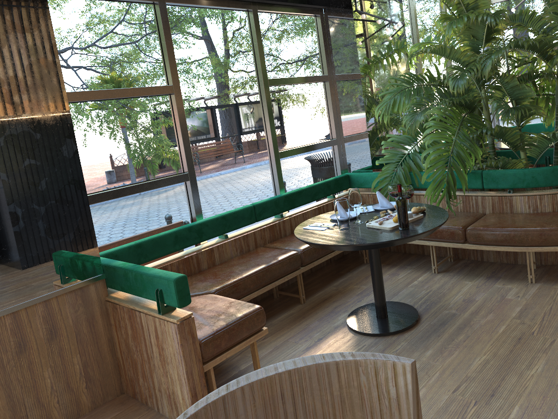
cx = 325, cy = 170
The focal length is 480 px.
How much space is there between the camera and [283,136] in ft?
15.7

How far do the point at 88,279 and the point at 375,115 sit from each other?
10.2ft

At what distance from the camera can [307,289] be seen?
14.3 feet

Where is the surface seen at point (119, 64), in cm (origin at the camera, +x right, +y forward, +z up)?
(-150, 353, 77)

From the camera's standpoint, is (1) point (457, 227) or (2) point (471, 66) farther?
(2) point (471, 66)

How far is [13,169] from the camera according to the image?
261 cm

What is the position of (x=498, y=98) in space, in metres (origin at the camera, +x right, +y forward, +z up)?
(1.52, 4.24, 0.63)

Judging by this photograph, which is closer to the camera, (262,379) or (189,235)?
(262,379)

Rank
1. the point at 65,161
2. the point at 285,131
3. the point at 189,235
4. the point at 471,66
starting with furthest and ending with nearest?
1. the point at 285,131
2. the point at 471,66
3. the point at 189,235
4. the point at 65,161

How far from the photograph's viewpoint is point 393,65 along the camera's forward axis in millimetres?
5540

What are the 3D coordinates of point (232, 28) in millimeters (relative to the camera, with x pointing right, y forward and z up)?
(-827, 4331, 1276)

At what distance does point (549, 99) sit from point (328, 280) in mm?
2935

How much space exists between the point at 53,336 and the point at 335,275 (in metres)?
2.50

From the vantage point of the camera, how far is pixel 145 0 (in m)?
3.63

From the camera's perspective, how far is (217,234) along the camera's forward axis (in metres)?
3.91

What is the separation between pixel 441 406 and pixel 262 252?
1.99 m

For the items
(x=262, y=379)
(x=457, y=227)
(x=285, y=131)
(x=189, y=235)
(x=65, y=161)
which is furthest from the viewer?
(x=285, y=131)

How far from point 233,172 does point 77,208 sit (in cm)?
160

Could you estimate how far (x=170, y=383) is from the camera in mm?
2633

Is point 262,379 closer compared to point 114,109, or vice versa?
point 262,379

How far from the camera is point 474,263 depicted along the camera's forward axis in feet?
14.5

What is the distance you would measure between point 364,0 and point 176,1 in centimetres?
210

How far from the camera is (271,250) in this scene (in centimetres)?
407
